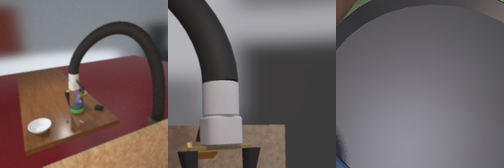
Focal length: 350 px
1. The can located at column 437, row 88 is how far from the surface at column 405, row 150? Use a full sentence.
Taking depth into account, the surface at column 405, row 150 and the can located at column 437, row 88 are 2.7 cm apart.
2. depth of the surface at column 352, row 66
Use a full sentence.
The depth of the surface at column 352, row 66 is 10.8 cm.
3. Depth estimate for the surface at column 336, row 54, please. Use a full sentence.
Seen from the camera, the surface at column 336, row 54 lies at a depth of 10.6 cm.
4. How far is the surface at column 352, row 66 from the surface at column 346, row 36? Use a full sentence.
The segment joining the surface at column 352, row 66 and the surface at column 346, row 36 has a length of 0.9 cm.
